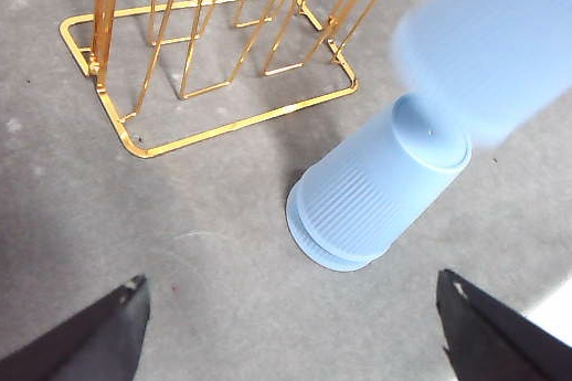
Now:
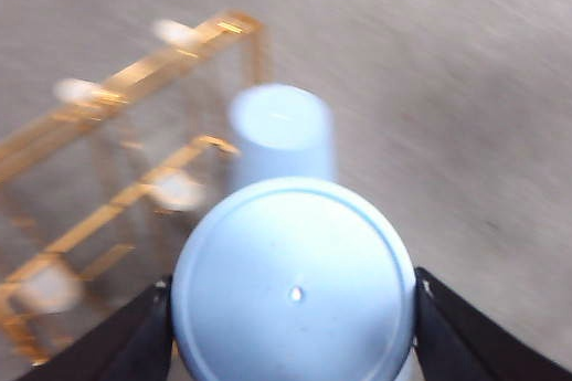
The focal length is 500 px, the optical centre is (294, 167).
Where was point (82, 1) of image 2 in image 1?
out of view
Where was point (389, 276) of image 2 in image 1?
moved
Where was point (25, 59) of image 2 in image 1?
out of view
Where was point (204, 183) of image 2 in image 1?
[274, 23]
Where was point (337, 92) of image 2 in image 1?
[401, 6]
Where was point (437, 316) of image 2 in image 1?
on the gripper
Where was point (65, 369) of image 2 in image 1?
on the gripper
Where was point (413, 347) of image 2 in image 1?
on the gripper
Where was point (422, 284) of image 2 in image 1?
on the gripper
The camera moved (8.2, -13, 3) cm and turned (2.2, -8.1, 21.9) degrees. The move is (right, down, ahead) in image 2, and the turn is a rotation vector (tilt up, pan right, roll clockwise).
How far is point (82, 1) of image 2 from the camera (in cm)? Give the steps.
Same point in image 1: out of view, so can't triangulate
Depth ≈ 59.0 cm
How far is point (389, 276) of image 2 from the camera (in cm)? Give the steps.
Same point in image 1: it moved, so can't triangulate
Depth ≈ 11.7 cm
